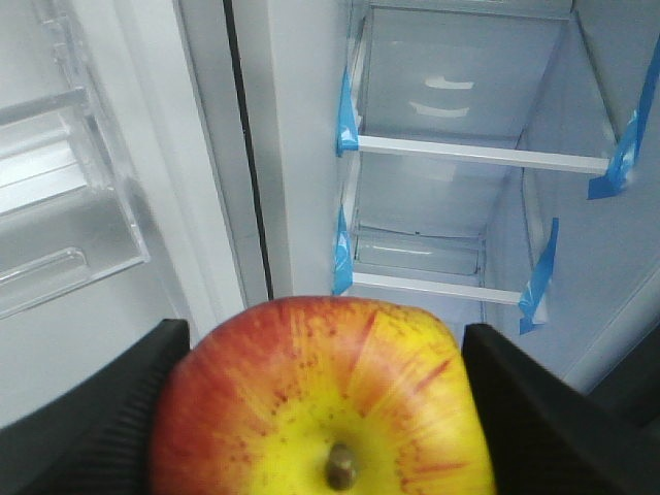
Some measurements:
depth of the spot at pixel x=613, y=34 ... 0.708 metres
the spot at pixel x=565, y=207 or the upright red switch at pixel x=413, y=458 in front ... can't see any upright red switch
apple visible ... yes
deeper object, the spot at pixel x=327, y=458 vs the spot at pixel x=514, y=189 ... the spot at pixel x=514, y=189
